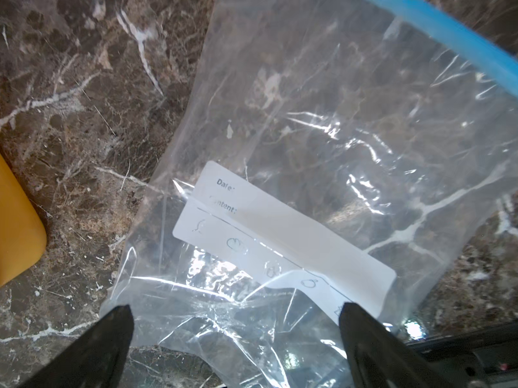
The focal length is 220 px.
**Compute the real length of the white label located at column 233, row 220. (Unit: millimetres) Answer in JSON.**
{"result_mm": 138}

**Guess how far the white label located at column 233, row 220 is from the lens. (Unit: millimetres) Answer in JSON.**
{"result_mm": 146}

**To grasp the white label located at column 233, row 220, what opening width is needed (millimetres)? Answer in JSON.**
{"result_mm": 50}

